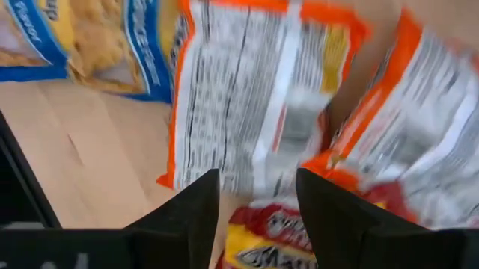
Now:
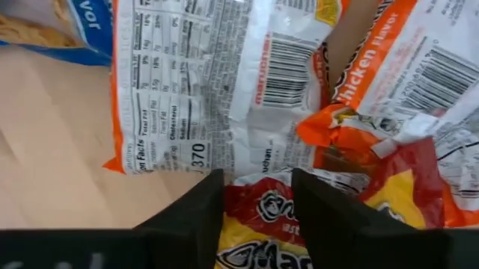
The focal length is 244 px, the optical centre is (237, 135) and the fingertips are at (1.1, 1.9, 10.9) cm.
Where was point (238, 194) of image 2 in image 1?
[253, 214]
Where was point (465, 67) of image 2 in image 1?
[426, 136]
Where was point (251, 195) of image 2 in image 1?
[263, 214]
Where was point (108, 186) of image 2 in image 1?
[152, 193]
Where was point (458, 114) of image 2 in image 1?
[421, 167]
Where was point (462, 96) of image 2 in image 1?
[423, 155]
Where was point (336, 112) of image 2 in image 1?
[331, 158]
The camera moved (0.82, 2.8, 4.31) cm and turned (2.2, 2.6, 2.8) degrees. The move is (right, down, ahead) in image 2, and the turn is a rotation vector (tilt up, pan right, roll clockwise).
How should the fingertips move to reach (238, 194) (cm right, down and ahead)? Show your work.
Same point in image 1: (253, 214)
Lens distortion: small
Corrected for the turn = (253, 214) rotated by (-2.2, -2.6, -2.8) degrees = (246, 224)
Parallax in y = 224 - 194 = 30 px
Pixels from centre = 224 - 135 = 89 px
Depth = (focal length * move down - pixels from centre * move ahead) / parallax = (244 * 2.8 - 89 * 4.31) / 30 = (683.2 - 383.59) / 30 = 299.61 / 30 = 10.0 cm
Right of the camera = (x - centre x) * depth / focal length = (238 - 237) * 10.0 / 244 = 0.0 cm
Down from the camera = (y - centre y) * depth / focal length = (194 - 135) * 10.0 / 244 = 2.4 cm
Offset = (right, down, depth) - fingertips = (0.0, 2.4, 10.0) - (1.1, 1.9, 10.9) = (-1.1, 0.5, -0.9) cm
Between the fingers? yes
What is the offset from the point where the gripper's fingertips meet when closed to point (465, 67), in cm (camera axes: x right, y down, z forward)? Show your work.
Same point in image 1: (426, 136)
Lens distortion: small
Corrected for the turn = (426, 136) rotated by (-2.2, -2.6, -2.8) degrees = (409, 137)
Parallax in y = 137 - 67 = 70 px
Pixels from centre = 137 - 135 = 2 px
Depth = (focal length * move down - pixels from centre * move ahead) / parallax = (244 * 2.8 - 2 * 4.31) / 70 = (683.2 - 8.62) / 70 = 674.58 / 70 = 9.6 cm
Right of the camera = (x - centre x) * depth / focal length = (465 - 237) * 9.6 / 244 = 9.0 cm
Down from the camera = (y - centre y) * depth / focal length = (67 - 135) * 9.6 / 244 = -2.7 cm
Offset = (right, down, depth) - fingertips = (9.0, -2.7, 9.6) - (1.1, 1.9, 10.9) = (7.9, -4.6, -1.3) cm
Between the fingers? no
